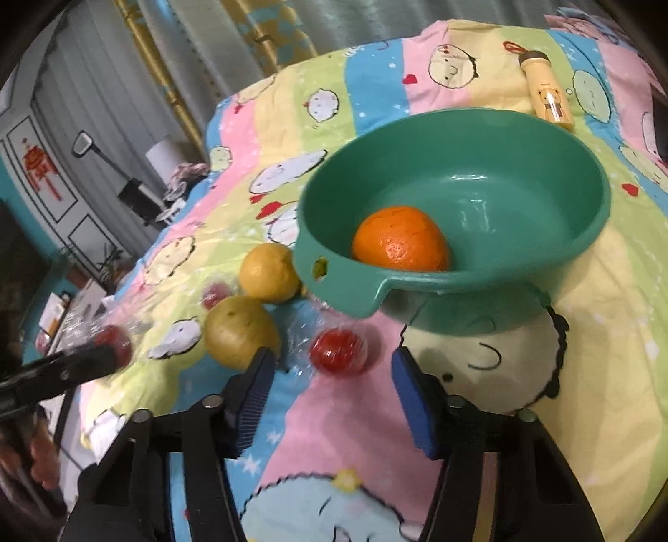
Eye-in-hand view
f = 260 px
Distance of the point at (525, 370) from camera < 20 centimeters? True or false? True.
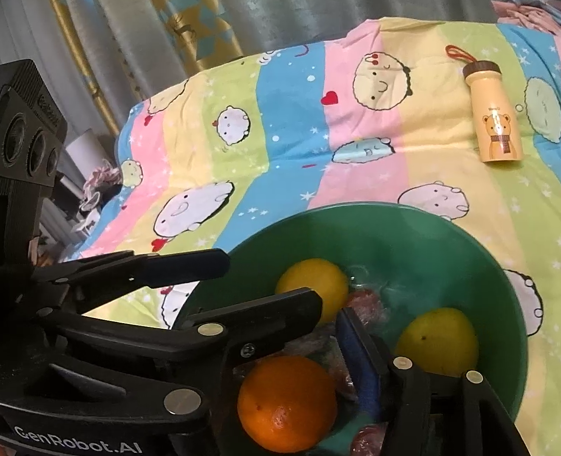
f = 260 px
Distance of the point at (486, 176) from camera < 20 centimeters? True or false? False.
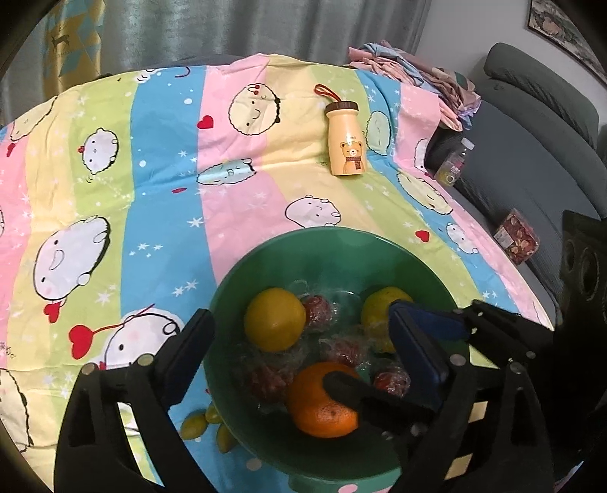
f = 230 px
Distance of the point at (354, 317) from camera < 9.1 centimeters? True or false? False.
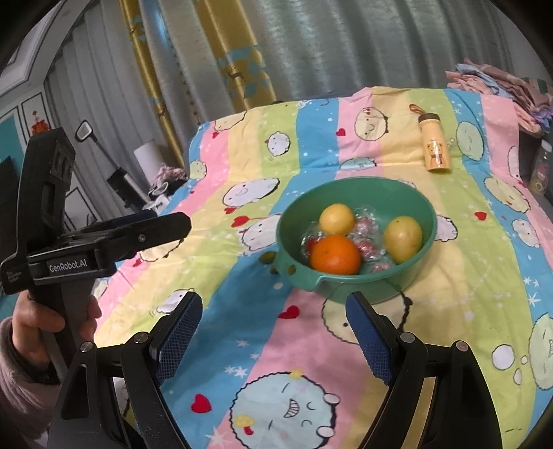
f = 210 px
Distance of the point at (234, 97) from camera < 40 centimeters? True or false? False.
